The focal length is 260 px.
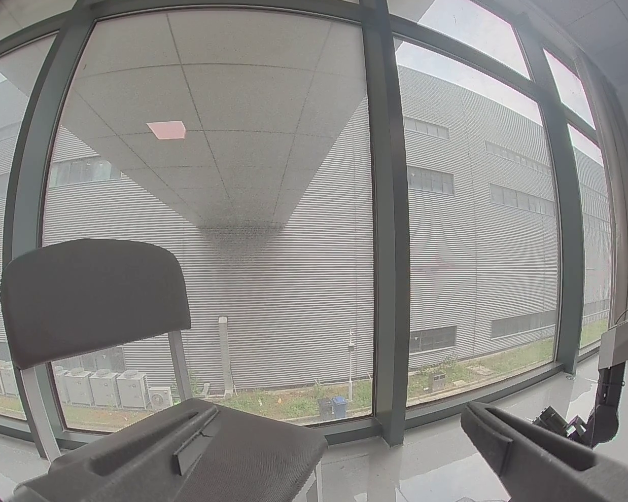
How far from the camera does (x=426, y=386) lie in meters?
1.055

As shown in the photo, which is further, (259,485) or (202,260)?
(202,260)

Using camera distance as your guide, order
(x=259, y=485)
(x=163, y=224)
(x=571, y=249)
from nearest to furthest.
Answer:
(x=259, y=485)
(x=163, y=224)
(x=571, y=249)

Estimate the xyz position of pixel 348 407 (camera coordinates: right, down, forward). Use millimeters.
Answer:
(141, 662, 981)

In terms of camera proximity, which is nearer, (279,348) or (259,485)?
(259,485)

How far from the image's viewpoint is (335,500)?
1.963 feet

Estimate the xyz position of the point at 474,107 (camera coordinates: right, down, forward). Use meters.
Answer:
(0.844, -0.804, 1.183)

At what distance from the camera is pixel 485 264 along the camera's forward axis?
1138mm

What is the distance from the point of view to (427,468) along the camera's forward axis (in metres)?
0.699

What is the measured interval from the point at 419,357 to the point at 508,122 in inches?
56.32

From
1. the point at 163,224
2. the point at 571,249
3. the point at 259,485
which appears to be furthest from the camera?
the point at 571,249

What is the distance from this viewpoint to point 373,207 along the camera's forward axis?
1042 millimetres

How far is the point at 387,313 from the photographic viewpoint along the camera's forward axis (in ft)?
2.996

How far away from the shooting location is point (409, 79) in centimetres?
111.8

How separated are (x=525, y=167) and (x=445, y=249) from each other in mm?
827

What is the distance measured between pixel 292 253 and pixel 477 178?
98.4 centimetres

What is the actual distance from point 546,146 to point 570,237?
2.042 feet

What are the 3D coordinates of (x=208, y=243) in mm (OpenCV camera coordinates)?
(-387, -32, 931)

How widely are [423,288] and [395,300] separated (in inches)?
10.79

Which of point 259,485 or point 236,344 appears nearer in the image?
point 259,485

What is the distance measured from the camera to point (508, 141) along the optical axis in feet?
3.991

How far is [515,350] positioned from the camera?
3.832ft

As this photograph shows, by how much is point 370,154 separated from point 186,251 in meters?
0.818
